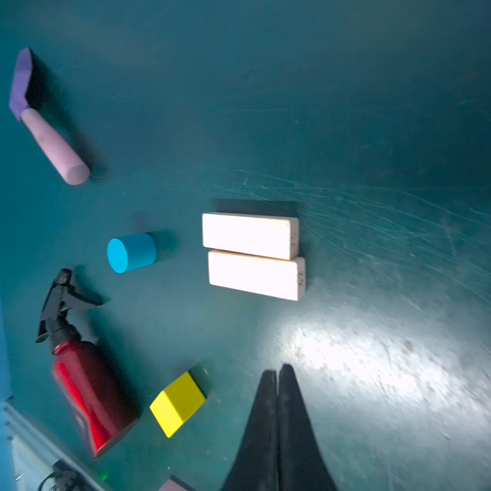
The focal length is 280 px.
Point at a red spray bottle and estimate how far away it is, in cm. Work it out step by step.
Position in the image: (102, 406)
Edges: (51, 287), (124, 435)
Span in pixels = √((124 - 51)² + (435 - 287)²) = 165 px
Real span ≈ 18.5 cm
Distance = focal length × real span / span in pixels = 280 × 18.5 / 165 = 31.4 cm
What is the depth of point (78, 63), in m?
0.299
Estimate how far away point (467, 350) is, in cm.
14.8
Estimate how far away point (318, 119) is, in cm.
17.5
